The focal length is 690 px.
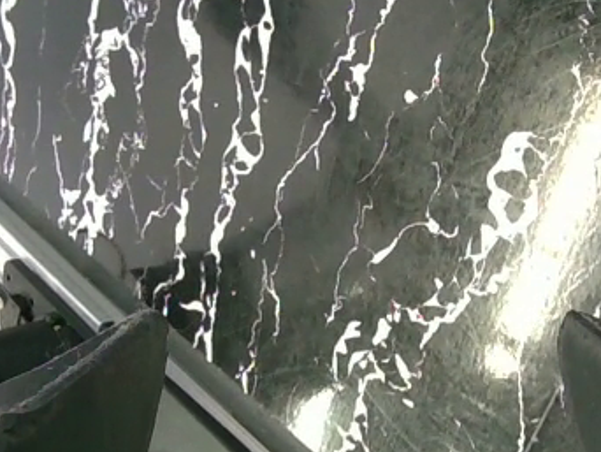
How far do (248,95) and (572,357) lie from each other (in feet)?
0.88

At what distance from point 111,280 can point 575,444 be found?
13.16 inches

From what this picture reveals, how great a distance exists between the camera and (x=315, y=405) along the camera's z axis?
36.5 cm

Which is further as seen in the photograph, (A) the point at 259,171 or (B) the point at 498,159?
(A) the point at 259,171

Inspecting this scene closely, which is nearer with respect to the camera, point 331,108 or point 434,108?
point 434,108

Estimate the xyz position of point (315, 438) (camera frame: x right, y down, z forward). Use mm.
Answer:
(8, 114, 368)

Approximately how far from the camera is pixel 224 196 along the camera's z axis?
396 mm

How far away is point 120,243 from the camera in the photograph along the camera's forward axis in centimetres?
47.7

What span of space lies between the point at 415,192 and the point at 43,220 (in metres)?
0.35

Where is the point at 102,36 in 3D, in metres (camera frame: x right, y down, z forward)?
(-0.127, -0.123, 0.462)

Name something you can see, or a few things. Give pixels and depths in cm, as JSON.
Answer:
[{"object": "metal rail", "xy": [255, 424], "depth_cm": 40.3}]

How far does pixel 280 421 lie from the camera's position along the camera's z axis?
1.268 feet

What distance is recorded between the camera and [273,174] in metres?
0.37

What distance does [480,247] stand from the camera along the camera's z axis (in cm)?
28.4

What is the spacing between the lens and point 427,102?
0.968ft

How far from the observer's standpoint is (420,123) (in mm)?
298

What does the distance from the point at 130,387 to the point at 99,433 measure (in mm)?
15

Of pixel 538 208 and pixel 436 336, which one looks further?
pixel 436 336
